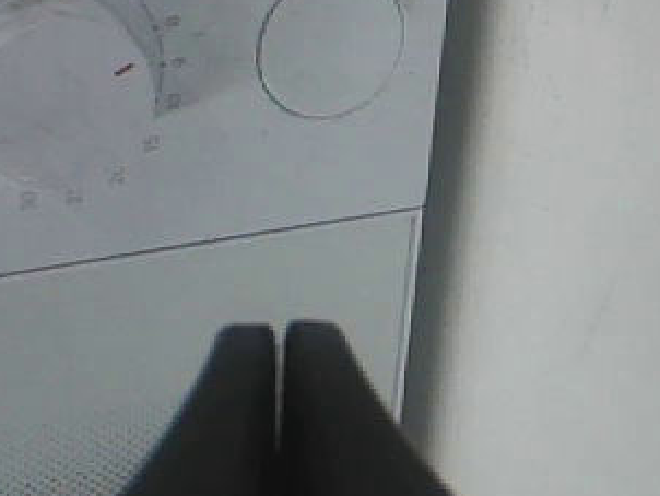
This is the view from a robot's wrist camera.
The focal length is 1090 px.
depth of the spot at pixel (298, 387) approx. 4.1 inches
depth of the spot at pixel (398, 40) approx. 9.7 inches
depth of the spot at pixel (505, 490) approx. 11.5 inches
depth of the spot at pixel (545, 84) approx. 9.7 inches
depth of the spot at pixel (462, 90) approx. 11.1 inches
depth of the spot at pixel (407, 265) approx. 11.1 inches
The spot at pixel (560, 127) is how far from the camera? approx. 9.6 inches
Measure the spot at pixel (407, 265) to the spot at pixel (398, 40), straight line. approx. 2.5 inches
